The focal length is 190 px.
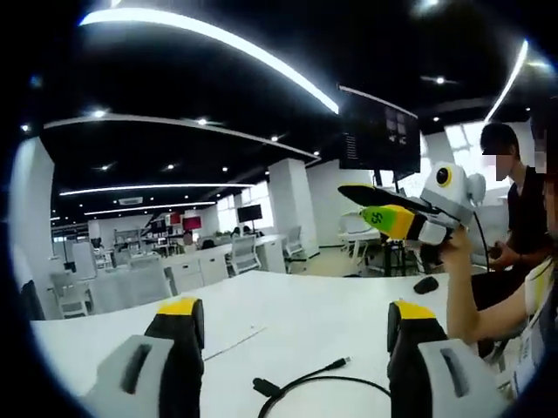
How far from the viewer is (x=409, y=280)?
1.902 ft

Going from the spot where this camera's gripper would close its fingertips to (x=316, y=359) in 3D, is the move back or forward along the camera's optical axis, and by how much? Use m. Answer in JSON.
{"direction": "forward", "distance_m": 0.187}

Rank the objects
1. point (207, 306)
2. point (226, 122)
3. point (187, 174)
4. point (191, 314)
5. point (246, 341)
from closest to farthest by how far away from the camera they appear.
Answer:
point (191, 314) < point (246, 341) < point (207, 306) < point (226, 122) < point (187, 174)

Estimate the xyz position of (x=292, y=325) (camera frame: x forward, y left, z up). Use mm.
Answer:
(479, -1, -328)

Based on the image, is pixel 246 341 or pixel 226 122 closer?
pixel 246 341

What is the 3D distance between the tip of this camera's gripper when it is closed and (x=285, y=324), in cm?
45.8

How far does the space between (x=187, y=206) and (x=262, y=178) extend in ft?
9.018

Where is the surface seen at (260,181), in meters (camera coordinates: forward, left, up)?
(5.472, 0.966, 1.018)

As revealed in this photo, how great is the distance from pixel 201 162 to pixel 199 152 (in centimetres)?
48.2

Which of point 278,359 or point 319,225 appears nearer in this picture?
point 278,359

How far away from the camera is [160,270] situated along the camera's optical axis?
1.601 meters

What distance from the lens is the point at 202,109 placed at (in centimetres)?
223.1

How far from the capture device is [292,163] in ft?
14.373

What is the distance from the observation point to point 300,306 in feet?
1.941

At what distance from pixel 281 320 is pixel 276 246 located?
269.2 cm

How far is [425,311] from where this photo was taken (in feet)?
0.245

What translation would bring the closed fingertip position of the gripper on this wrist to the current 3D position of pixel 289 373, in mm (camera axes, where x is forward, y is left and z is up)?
(152, 2, -276)

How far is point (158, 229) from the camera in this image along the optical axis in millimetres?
3895

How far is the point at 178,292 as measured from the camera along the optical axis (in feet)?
5.911

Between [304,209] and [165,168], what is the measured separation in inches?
142.54

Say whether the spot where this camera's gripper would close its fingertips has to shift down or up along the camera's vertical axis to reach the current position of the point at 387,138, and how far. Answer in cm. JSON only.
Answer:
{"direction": "up", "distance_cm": 39.5}

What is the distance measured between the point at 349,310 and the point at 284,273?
2.839 m

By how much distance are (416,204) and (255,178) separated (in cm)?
552.2

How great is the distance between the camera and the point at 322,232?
5005 millimetres

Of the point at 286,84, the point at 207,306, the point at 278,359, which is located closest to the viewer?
the point at 278,359

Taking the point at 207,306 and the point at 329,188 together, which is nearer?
the point at 207,306

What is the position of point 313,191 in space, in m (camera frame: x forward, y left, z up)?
(5.151, -0.602, 0.676)
